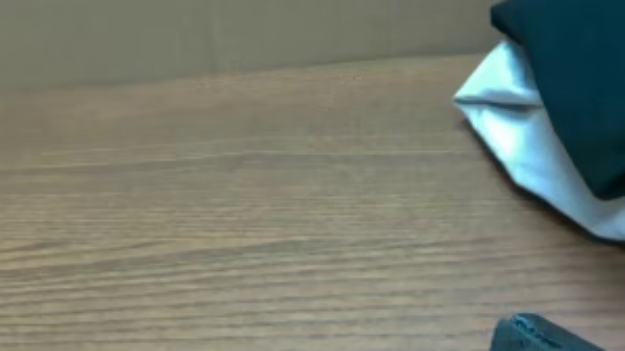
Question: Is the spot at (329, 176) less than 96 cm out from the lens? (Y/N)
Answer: Y.

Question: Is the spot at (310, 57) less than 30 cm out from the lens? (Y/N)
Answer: N.

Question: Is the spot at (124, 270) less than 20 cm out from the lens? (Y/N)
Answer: N.

